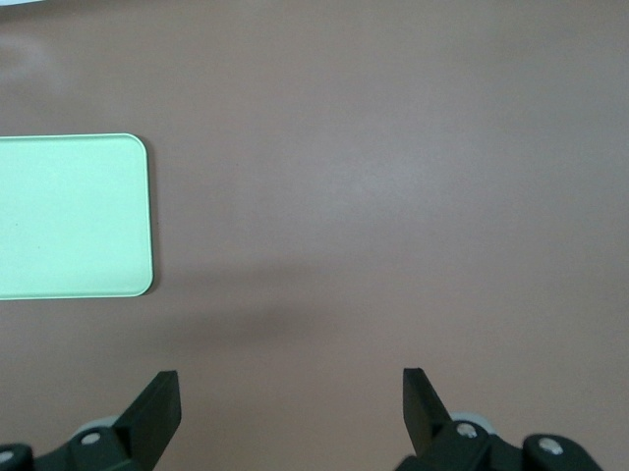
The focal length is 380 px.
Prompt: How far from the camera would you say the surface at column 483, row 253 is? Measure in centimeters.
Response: 62.1 cm

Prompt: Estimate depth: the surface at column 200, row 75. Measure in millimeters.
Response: 609 mm

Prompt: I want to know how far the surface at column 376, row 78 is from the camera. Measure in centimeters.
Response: 60.7 cm

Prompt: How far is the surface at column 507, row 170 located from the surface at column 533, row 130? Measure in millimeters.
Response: 75 mm

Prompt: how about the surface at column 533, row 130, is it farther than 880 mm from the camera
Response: Nope

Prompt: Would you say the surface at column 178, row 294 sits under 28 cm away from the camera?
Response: Nope

